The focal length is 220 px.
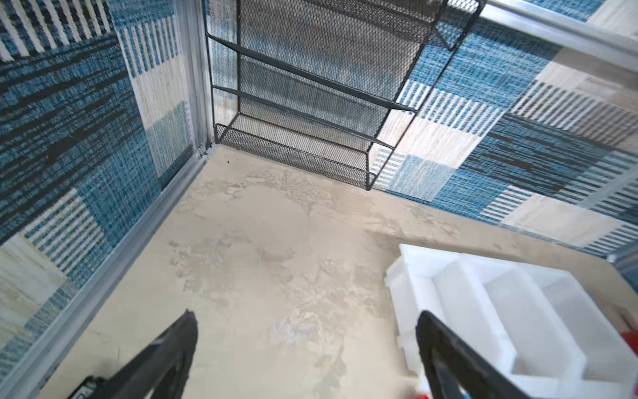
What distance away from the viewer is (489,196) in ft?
1.921

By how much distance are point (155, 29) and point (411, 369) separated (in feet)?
2.071

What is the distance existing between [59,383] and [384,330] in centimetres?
41.3

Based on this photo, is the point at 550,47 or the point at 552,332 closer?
the point at 552,332

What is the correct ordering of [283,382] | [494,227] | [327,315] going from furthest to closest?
[494,227]
[327,315]
[283,382]

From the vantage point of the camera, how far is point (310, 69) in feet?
1.486

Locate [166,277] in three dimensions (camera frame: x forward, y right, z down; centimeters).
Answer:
(33.9, -21.2, 12.1)

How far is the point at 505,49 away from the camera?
39.0cm

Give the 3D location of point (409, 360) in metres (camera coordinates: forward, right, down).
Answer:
(0.327, 0.152, 0.230)

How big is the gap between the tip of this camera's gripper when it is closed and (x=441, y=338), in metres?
0.052

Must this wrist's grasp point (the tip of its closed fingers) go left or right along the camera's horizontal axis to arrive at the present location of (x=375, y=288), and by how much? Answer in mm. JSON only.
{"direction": "right", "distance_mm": 124}

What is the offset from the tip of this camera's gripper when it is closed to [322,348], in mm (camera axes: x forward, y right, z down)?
(230, 24, 160)

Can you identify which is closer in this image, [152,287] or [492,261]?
[152,287]

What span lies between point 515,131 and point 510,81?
4.42 inches

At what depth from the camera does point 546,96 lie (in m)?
0.425

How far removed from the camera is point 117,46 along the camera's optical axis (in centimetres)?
30.7

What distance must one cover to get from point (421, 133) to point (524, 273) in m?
0.312

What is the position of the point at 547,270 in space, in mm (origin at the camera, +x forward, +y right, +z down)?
(419, 454, 137)

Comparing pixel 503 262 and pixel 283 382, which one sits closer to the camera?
pixel 283 382

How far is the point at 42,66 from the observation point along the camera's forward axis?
231 mm

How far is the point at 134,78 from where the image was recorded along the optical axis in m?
0.348

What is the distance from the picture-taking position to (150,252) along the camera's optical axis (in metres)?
0.358

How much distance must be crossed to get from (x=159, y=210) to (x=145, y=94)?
0.196m

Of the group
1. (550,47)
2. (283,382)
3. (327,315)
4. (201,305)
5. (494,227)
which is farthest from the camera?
(494,227)

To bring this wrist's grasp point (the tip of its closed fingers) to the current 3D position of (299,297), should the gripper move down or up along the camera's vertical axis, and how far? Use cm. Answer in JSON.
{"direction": "down", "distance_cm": 10.8}

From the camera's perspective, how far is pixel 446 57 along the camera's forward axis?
16.24 inches

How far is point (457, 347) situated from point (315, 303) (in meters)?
0.316
